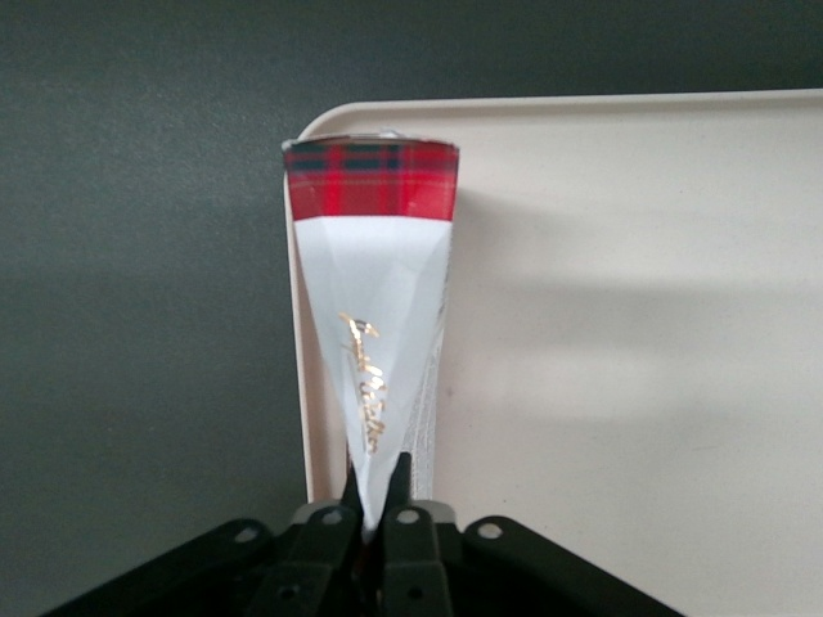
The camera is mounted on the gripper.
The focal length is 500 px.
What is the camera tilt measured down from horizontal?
about 81°
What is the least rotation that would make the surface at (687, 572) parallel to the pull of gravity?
about 90°
